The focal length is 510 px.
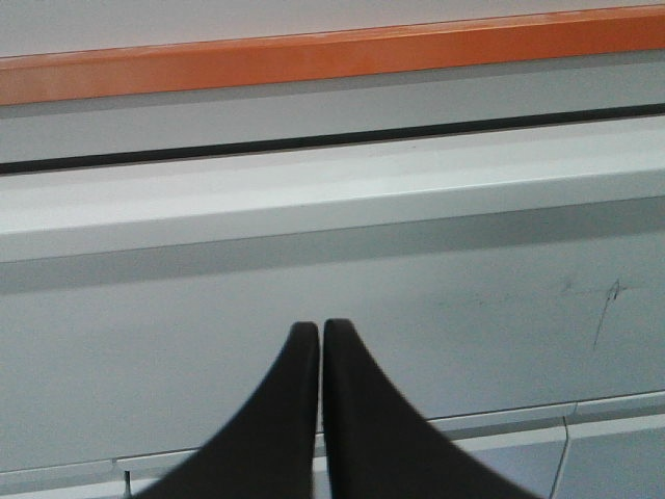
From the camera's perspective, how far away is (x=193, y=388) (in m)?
0.362

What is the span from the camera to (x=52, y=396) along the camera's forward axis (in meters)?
0.355

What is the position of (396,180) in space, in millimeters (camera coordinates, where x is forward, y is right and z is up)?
(296, 44, 27)

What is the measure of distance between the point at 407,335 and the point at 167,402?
6.95 inches

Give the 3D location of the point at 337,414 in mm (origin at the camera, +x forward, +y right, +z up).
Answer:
(84, 3, -31)

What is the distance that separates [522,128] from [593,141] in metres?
0.043

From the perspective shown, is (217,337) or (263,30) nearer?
(263,30)

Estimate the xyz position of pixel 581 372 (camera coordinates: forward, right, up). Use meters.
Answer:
(0.395, 0.200, -0.112)

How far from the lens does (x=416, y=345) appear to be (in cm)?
35.8

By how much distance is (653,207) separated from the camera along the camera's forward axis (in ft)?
1.034

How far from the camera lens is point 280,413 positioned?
0.078 m

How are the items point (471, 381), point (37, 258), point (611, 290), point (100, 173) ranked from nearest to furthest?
point (37, 258), point (100, 173), point (611, 290), point (471, 381)

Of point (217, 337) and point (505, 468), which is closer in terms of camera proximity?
point (217, 337)

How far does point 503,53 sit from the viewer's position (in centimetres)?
29.8

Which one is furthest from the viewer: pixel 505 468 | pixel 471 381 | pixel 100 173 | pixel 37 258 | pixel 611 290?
pixel 505 468

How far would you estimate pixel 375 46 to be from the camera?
290mm

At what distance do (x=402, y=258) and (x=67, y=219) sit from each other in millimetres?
193

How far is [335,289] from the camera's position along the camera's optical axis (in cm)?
32.5

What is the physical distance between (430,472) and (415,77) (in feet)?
0.917

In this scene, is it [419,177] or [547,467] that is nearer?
[419,177]

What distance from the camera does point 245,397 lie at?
375mm

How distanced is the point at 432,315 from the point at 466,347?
4.4cm

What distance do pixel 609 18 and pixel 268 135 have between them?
0.689 ft
